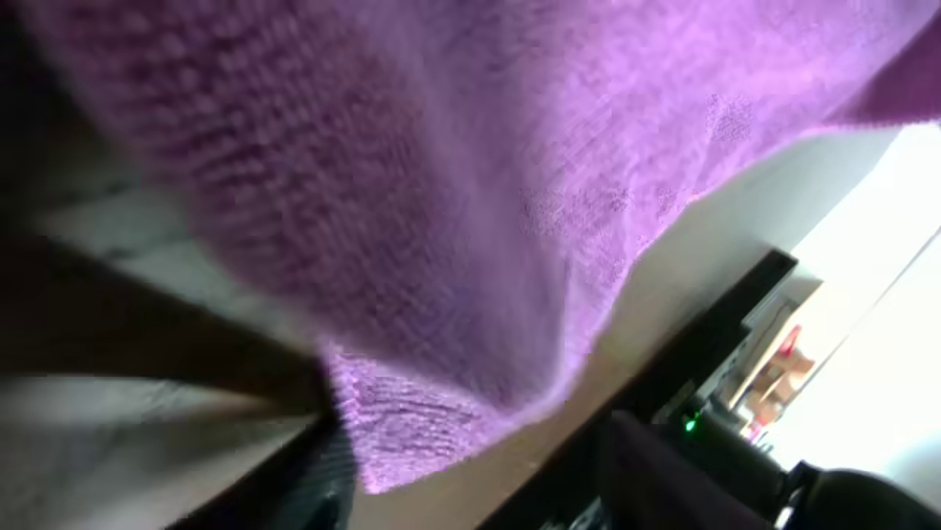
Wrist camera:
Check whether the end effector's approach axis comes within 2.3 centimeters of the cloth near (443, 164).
Nope.

